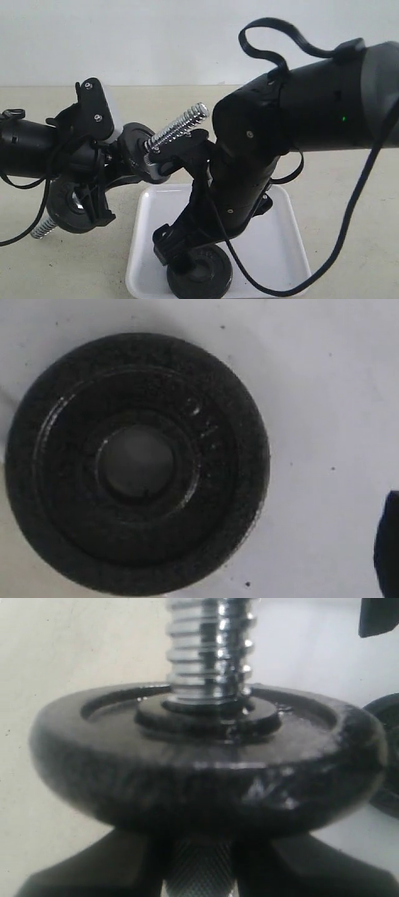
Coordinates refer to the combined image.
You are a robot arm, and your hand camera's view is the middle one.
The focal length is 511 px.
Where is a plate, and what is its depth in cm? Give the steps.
Pixel: (136, 463)
Endpoints: (7, 441), (266, 488)
Span in the image = √((266 − 7)² + (488 − 441)²) = 263 px
Real span ≈ 9.2 cm
Distance = focal length × real span ÷ span in the image = 511 × 9.2 ÷ 263 = 17.9 cm
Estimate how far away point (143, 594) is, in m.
0.18
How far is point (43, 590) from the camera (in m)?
0.21
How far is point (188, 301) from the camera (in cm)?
19.3
